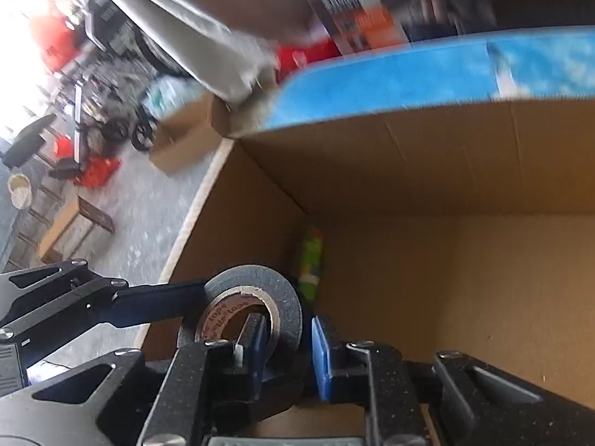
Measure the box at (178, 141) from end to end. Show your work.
Real size ≈ 35.2 cm
Edges: (149, 160), (228, 109)
Size in the image = √((228 - 149)² + (160 - 109)²) = 94 px
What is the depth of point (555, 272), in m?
0.244
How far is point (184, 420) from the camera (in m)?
0.062
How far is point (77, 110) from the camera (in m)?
1.476
